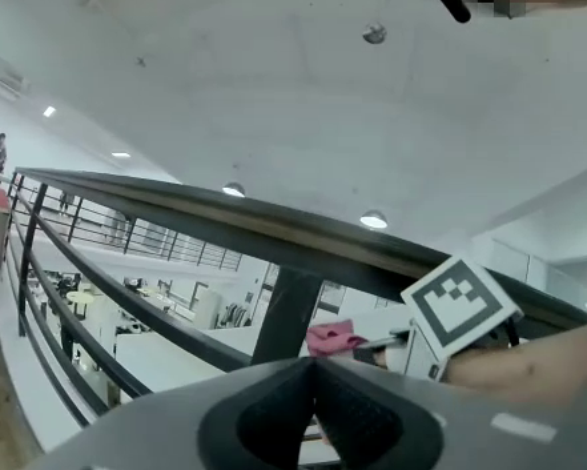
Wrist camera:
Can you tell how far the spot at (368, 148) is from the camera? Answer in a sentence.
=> I'd estimate 3.39 m.
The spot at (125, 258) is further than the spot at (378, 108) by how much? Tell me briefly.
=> About 0.72 m further away.
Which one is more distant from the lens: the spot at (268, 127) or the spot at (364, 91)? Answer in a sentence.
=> The spot at (268, 127) is the more distant one.
